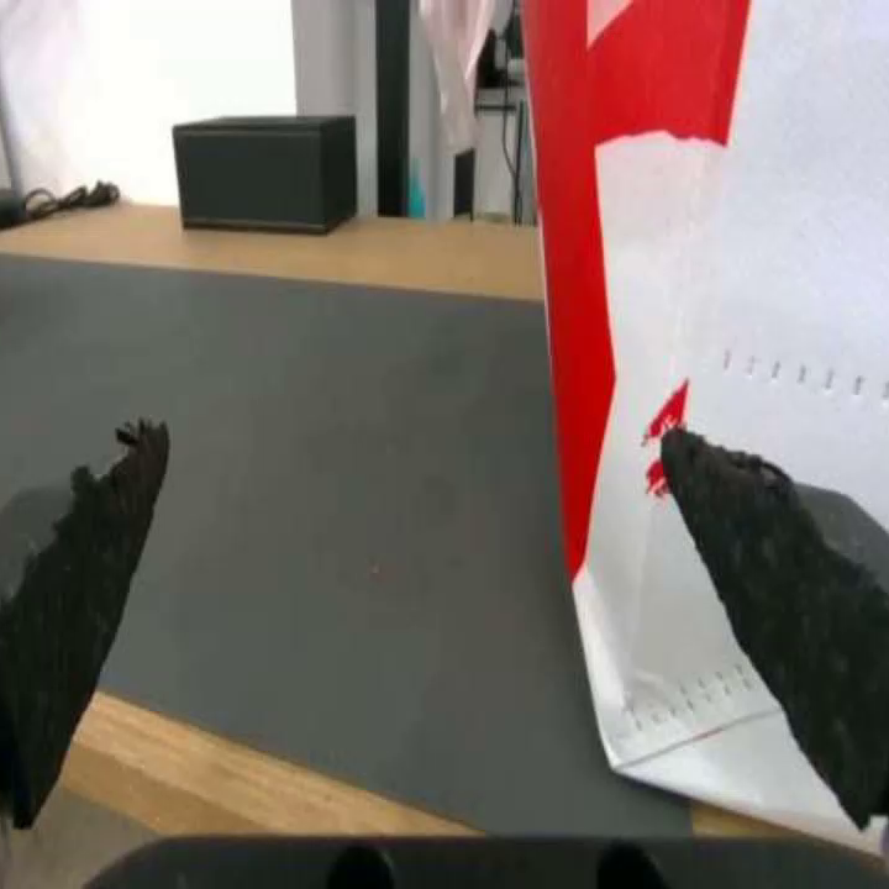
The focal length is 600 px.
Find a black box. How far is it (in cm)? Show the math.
Pixel: (274, 174)
Opposite edges: (178, 176), (356, 174)
Size in pixels = √((356 - 178)² + (176 - 174)²) = 178 px
Physical size ≈ 22.7 cm
Distance = focal length × physical size / size in pixels = 600 × 22.7 / 178 = 76.5 cm
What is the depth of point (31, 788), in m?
0.077
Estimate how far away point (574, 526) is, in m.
0.206
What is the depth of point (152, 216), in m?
0.852
